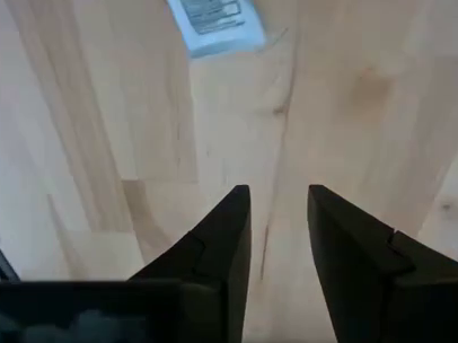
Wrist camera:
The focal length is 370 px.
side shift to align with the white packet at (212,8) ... Left by 2.6 centimetres.
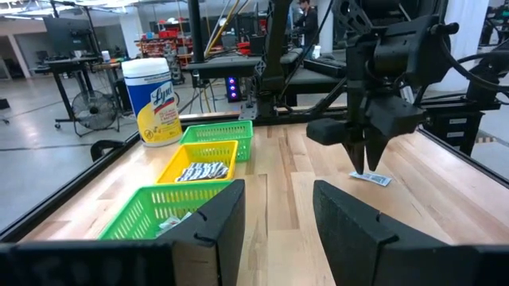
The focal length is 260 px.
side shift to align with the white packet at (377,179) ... Right by 21.5 centimetres.
